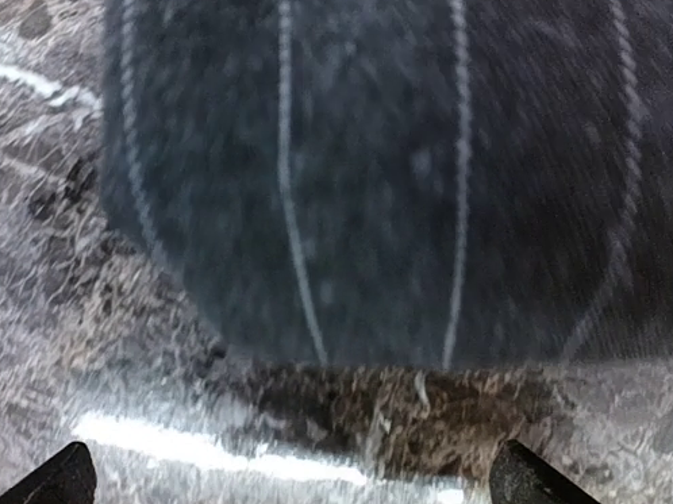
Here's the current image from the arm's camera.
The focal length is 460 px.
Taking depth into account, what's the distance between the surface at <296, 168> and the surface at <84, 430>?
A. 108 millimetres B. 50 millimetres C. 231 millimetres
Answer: A
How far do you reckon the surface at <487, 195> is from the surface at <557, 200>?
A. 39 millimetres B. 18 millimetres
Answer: B
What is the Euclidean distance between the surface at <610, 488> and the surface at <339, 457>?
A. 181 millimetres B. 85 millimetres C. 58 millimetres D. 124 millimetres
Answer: B
